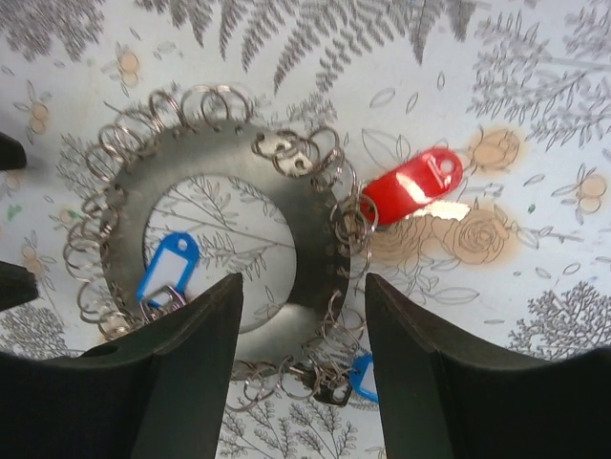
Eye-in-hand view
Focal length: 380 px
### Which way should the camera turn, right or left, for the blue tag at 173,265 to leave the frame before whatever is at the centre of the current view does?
Right

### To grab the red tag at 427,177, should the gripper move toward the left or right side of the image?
Right

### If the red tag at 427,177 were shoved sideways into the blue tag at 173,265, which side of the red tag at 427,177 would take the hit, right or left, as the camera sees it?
Left

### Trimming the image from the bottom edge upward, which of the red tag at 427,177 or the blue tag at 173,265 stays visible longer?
The red tag

